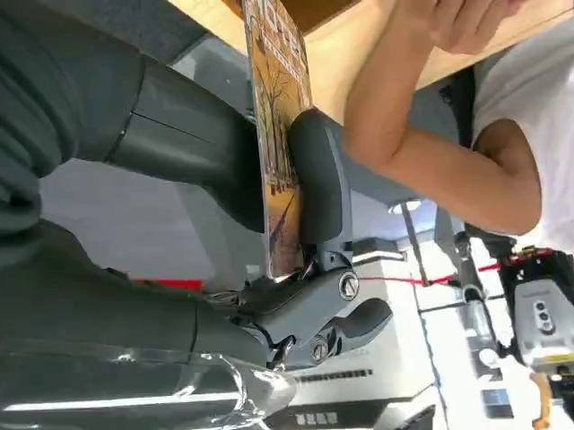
Operator: Out of the spot at 494,203 and the spot at 548,378, which one is the farther away?
A: the spot at 548,378 B: the spot at 494,203
Robot: A
Operator: Give the depth of the spot at 312,34 relative to the camera.
A: 0.5 meters B: 1.8 meters C: 0.9 meters
Robot: A
Operator: Is the spot at 347,96 farther from the camera than the spot at 74,168?
A: No B: Yes
Robot: A
Operator: distance from camera to the spot at 501,345?
A: 0.9 meters B: 1.8 meters C: 0.4 meters
Robot: B
Operator: please estimate depth for the spot at 378,182
A: 2.1 meters B: 3.6 meters C: 1.2 meters D: 6.3 meters
Robot: B
